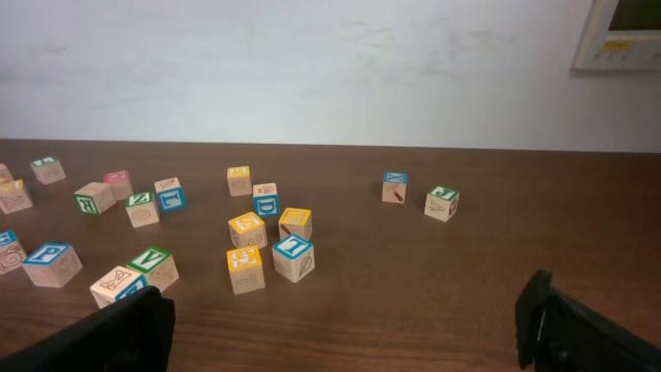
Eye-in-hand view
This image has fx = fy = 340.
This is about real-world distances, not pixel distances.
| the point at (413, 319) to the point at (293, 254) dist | 12.2 cm. |
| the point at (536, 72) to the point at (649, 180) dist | 22.8 cm. |
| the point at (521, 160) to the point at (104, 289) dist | 59.9 cm. |
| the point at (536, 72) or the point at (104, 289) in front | The point at (104, 289). |
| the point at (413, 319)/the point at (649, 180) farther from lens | The point at (649, 180). |
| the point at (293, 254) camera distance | 31.9 cm. |
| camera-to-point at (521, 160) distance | 56.0 cm. |
